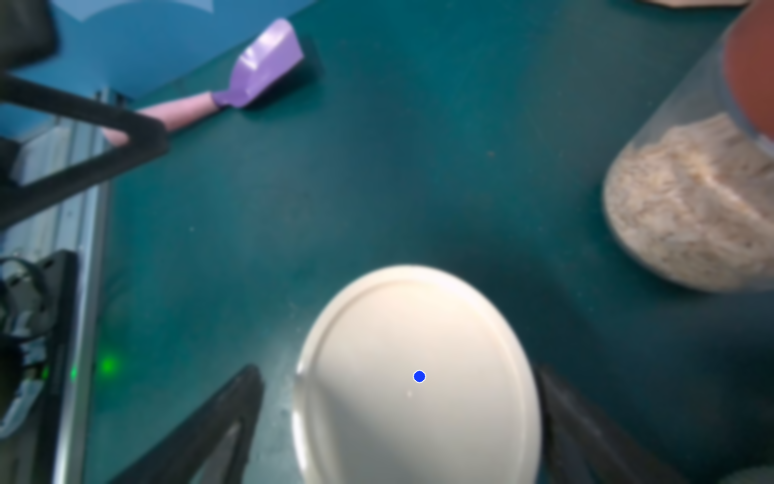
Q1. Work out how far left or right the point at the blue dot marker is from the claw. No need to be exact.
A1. 9 millimeters right

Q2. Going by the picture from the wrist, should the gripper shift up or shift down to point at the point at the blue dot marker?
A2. Up

